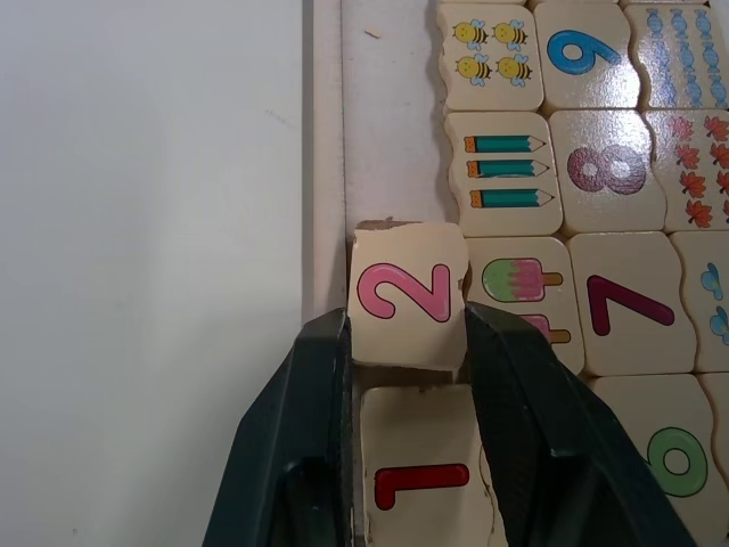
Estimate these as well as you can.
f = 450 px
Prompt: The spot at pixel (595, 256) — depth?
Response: around 11.3 cm

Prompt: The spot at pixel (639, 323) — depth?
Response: around 10.9 cm

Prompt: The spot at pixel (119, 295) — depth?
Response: around 11.2 cm

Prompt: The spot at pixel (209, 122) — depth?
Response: around 12.4 cm

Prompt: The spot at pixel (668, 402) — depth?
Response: around 10.5 cm

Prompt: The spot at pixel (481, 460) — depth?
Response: around 10.0 cm

